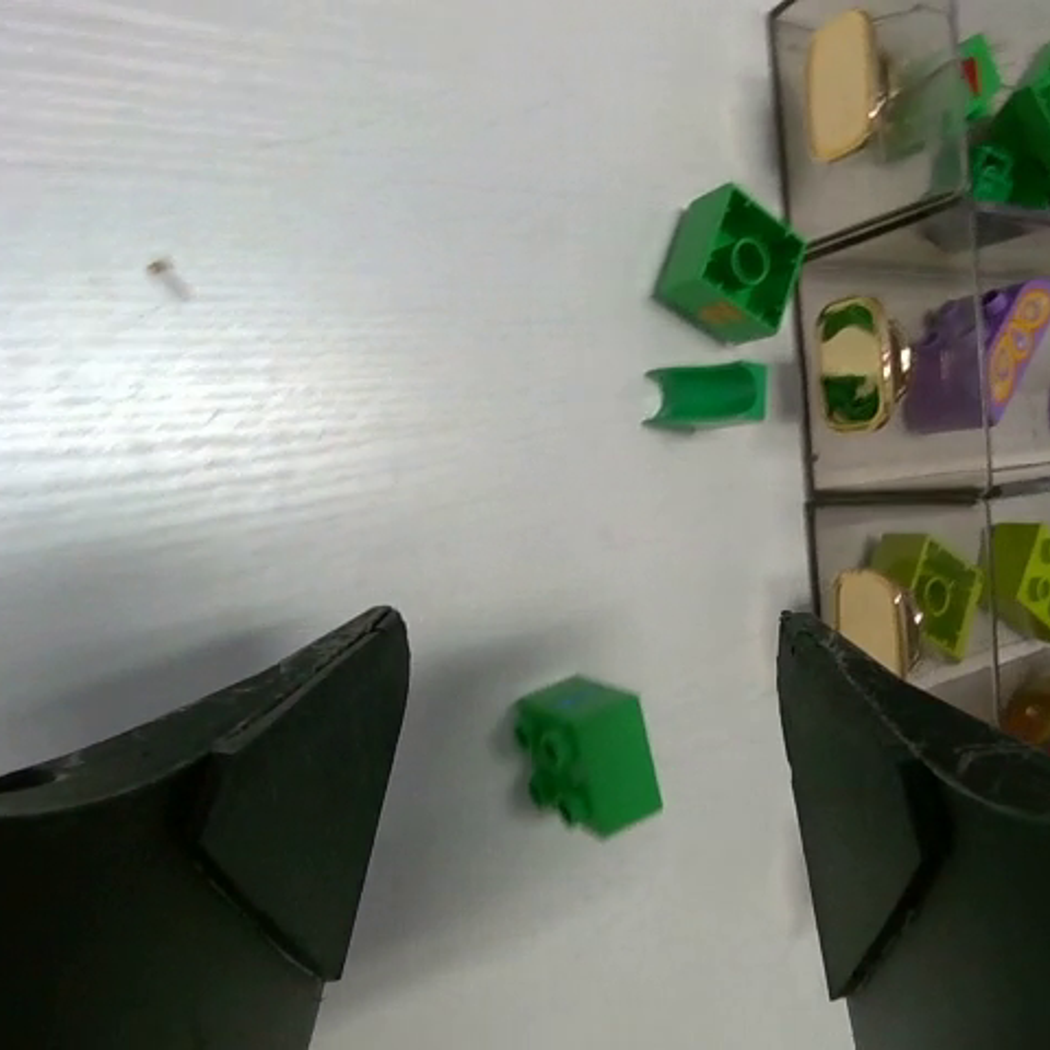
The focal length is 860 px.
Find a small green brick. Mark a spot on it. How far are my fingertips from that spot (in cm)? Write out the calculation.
Where the fingertips would meet: at (589, 630), depth: about 14.9 cm
Small green brick: at (731, 267), depth: about 23.9 cm
Forward = object depth - fingertip depth = 23.9 - 14.9 = 9.0 cm
Right of the fingertips: about 3.6 cm
Down from the fingertips: about -9.1 cm
Straight-line distance = sqrt(forward^2 + right^2 + down^2) = sqrt(9.0^2 + 3.6^2 + (-9.1)^2) = 13.3 cm
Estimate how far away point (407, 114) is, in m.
0.211
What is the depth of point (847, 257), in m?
0.257
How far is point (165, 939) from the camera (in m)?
0.072
